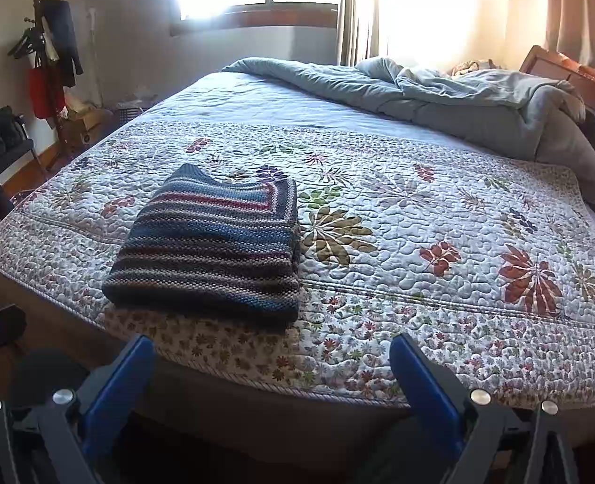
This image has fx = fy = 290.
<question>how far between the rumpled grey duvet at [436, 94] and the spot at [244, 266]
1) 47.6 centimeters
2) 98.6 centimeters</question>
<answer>2) 98.6 centimeters</answer>
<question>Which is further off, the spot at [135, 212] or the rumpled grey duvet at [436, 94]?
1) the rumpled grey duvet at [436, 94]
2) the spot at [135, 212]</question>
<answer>1) the rumpled grey duvet at [436, 94]</answer>
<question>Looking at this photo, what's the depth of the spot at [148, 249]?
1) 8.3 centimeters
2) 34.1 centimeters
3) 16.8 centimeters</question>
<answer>2) 34.1 centimeters</answer>
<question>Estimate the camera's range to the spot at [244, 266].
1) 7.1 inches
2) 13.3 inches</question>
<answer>2) 13.3 inches</answer>
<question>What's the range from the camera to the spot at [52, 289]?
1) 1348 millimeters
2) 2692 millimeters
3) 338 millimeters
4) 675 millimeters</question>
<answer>3) 338 millimeters</answer>
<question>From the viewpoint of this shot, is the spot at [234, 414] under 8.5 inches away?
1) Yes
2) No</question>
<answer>2) No</answer>
